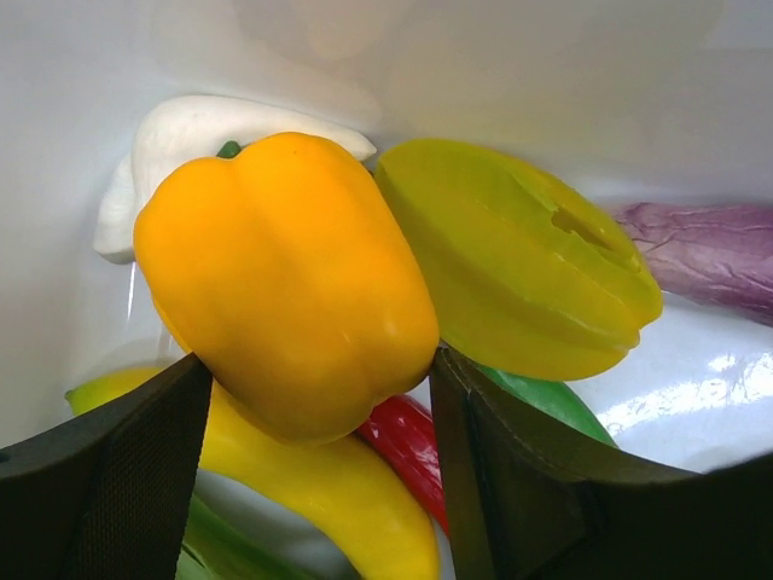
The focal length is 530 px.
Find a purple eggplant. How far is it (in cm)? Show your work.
Pixel: (756, 260)
Opposite edges: (729, 309), (738, 204)
Span in the image = √((738 − 729)² + (309 − 204)²) = 105 px
Actual span ≈ 3.4 cm
Distance from the camera = focal length × actual span / span in the image = 530 × 3.4 / 105 = 17.2 cm
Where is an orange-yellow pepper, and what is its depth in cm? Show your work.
Pixel: (275, 259)
Opposite edges: (218, 158), (362, 422)
Span in the image = √((362 − 218)² + (422 − 158)²) = 301 px
Actual span ≈ 7.5 cm
Distance from the camera = focal length × actual span / span in the image = 530 × 7.5 / 301 = 13.2 cm
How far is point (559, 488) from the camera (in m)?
0.062
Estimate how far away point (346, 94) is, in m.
0.183
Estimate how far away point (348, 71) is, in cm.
17.8
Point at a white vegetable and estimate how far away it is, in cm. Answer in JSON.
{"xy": [193, 121], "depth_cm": 17.9}
